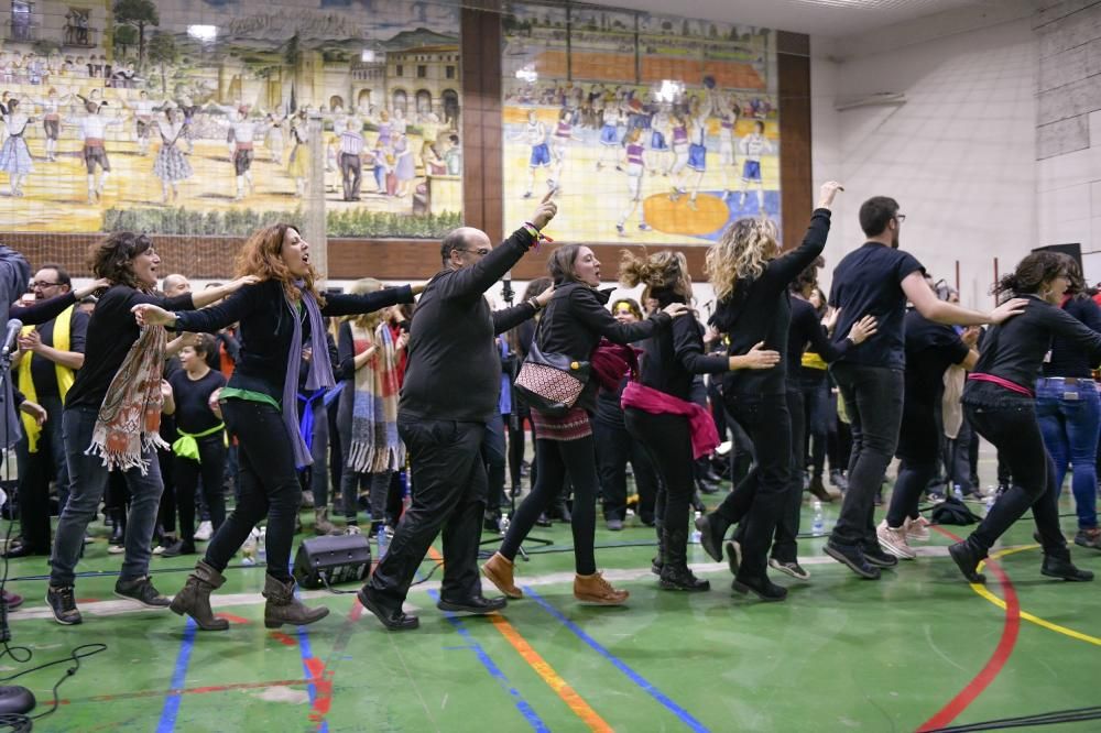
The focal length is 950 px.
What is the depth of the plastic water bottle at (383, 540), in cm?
657.4
